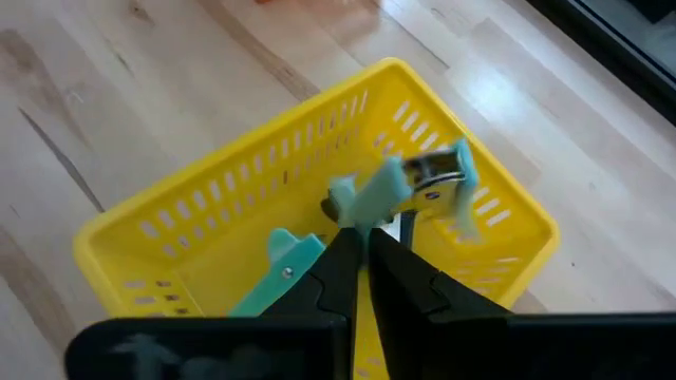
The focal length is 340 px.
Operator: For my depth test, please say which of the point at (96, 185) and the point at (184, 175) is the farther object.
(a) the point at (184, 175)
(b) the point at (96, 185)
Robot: (b)
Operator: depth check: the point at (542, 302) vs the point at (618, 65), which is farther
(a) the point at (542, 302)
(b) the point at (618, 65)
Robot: (b)
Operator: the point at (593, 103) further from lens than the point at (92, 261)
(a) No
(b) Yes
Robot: (b)
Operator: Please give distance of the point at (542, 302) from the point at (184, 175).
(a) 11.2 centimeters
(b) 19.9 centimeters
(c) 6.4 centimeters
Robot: (b)
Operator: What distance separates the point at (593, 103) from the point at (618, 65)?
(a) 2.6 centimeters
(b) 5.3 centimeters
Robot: (b)
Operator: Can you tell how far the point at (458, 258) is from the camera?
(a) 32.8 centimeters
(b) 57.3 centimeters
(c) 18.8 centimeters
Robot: (c)
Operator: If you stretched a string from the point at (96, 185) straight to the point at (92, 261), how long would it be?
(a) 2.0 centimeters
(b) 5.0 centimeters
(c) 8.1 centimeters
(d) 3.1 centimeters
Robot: (c)
